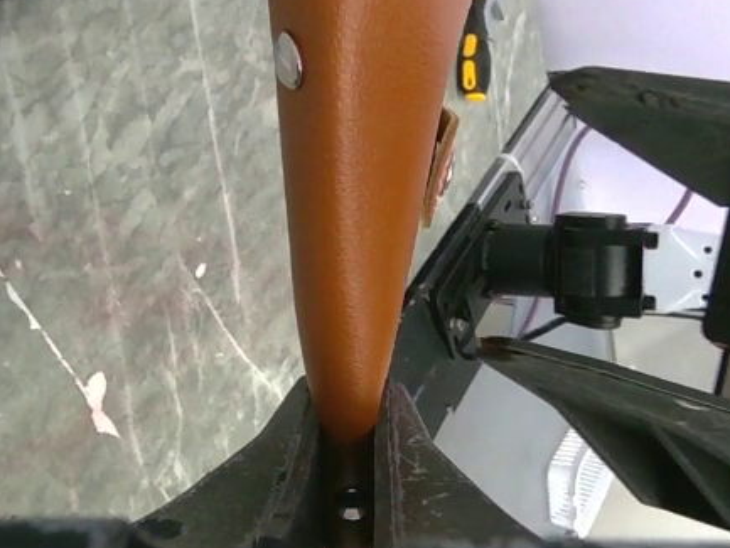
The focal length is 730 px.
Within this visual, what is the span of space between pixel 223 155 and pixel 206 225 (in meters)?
0.04

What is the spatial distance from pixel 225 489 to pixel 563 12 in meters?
0.78

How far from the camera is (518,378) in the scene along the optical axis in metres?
0.15

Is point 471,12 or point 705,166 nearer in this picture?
point 705,166

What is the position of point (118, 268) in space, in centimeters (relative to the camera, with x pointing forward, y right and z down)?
(32.8, -10.9, -0.2)

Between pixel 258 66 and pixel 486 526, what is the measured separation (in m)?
0.36

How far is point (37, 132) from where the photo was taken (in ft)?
0.97

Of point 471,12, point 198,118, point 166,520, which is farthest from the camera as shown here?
point 471,12

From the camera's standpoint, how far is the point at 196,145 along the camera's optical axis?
0.36 metres

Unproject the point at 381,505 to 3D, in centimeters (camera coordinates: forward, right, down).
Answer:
(8.2, 0.2, 2.6)

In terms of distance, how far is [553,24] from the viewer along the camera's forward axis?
2.566 feet

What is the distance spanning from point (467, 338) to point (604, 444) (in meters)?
0.44

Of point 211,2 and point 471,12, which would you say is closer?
point 211,2

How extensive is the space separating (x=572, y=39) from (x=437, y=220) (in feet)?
1.10

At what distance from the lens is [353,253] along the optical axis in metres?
0.10

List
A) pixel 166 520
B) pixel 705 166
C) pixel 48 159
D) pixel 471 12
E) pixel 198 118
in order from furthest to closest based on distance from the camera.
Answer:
pixel 471 12 > pixel 198 118 > pixel 48 159 > pixel 705 166 > pixel 166 520

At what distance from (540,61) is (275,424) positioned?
715 mm

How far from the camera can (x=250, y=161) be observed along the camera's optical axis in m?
0.40

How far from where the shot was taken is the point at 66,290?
30.7cm

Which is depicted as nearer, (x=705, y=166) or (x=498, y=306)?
(x=705, y=166)

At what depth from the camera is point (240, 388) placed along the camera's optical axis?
0.40 meters

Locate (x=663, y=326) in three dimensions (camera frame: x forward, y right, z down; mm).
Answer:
(1160, 485, 85)

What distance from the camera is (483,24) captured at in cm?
59.2
